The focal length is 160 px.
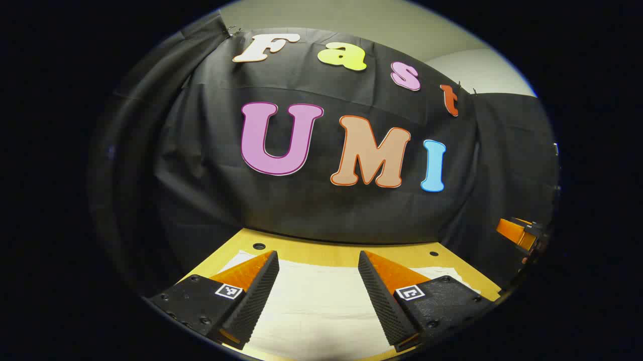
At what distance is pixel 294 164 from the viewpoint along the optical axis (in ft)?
1.954

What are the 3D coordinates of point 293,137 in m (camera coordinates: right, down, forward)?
(-0.105, -0.196, 0.573)

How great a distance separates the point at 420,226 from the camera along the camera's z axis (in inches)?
25.85

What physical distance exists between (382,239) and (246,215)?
644 mm

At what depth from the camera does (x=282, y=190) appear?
623mm

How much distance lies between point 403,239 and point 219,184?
92.9 cm

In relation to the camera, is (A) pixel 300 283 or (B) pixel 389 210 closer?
(A) pixel 300 283

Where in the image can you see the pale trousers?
[322,306]

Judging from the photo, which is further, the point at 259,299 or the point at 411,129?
the point at 411,129

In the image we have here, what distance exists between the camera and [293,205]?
639mm

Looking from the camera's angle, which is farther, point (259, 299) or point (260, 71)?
point (260, 71)

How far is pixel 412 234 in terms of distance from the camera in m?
0.668

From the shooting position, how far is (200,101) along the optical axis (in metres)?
0.501

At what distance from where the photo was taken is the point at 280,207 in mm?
640

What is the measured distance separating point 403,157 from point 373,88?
352 mm

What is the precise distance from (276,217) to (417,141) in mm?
707

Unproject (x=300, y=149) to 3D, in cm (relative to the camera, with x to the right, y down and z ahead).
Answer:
(-7.8, -14.4, 58.3)

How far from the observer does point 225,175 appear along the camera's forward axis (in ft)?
1.990
